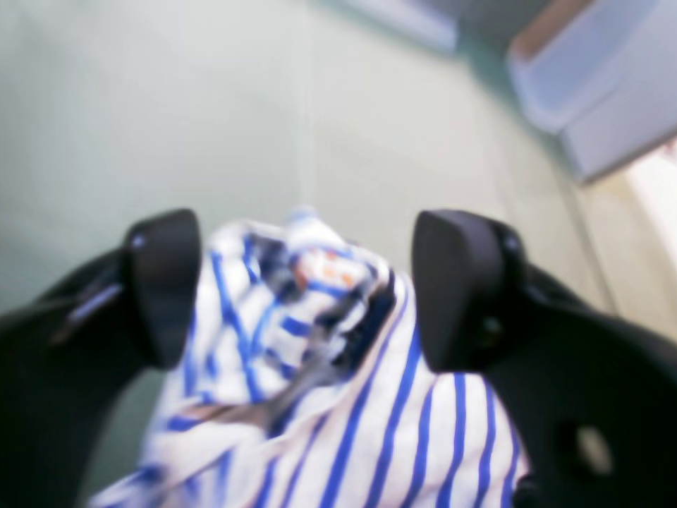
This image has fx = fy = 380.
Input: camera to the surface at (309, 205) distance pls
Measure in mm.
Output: approx. 304 mm
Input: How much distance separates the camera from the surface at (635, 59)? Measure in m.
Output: approx. 0.498 m
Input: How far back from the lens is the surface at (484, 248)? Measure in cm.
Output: approx. 8.1 cm
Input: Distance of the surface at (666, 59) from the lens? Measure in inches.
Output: approx. 18.5 in
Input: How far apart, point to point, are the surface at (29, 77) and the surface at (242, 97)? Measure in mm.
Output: approx. 149 mm
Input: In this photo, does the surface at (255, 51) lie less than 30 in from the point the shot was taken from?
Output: yes
